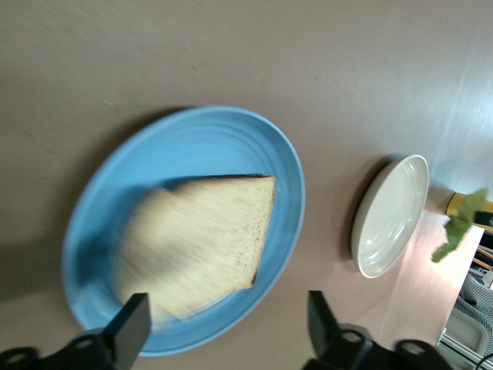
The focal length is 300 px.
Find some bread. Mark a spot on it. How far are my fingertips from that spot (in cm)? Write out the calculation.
Where the fingertips would meet: at (230, 301), depth ≈ 16.4 cm
Bread: at (200, 243), depth ≈ 21.5 cm
Ahead = object depth − fingertip depth = 21.5 − 16.4 = 5.1 cm
Right of the fingertips ≈ -2.4 cm
Down from the fingertips ≈ -2.2 cm
Straight-line distance = √(ahead² + right² + down²) = √(5.1² + (-2.4)² + (-2.2)²) = 6.1 cm
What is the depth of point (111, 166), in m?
0.166
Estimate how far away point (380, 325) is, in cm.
65.2
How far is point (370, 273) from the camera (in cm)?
46.2
